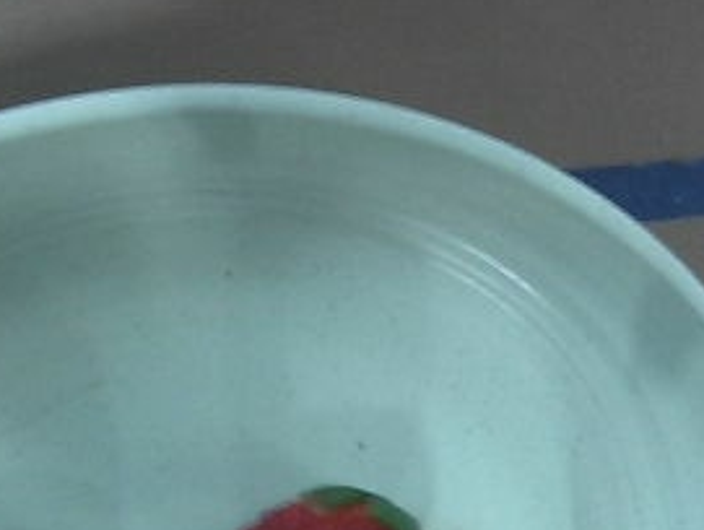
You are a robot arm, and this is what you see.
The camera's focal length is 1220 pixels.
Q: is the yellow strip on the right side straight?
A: It looks straight, but it's blue, not yellow
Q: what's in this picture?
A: A pale green round dish on a grey-brown surface, with a red and green item partly in view at the bottom and a blue strip at the right.
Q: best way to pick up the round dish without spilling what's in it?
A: Pinch the rim and keep it level
Q: How far into the scene is the surface at (692, 172), counting from the camera? [m] Tell me briefly.
A: 0.193 meters.
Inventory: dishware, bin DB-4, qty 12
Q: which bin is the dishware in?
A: DB-4
Q: Judge whether the surface at (271, 297) lies more than 0.25 meters away from the camera. True or false?
A: false
Q: depth of the surface at (222, 489)
[m] Answer in a sentence.
A: Its depth is about 0.188 meters.
